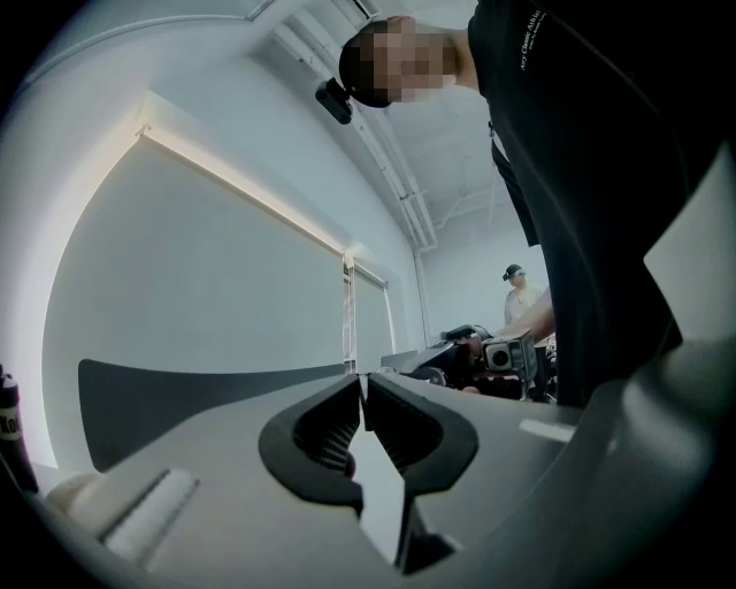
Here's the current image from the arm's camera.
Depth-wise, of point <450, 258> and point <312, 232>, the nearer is point <312, 232>.
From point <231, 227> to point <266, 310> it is 37.3 cm.
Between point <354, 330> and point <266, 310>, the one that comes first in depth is point <266, 310>.
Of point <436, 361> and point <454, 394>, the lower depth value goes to point <454, 394>.
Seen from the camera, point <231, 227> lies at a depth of 57.7 cm.
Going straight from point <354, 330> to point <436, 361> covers 99.9 cm.
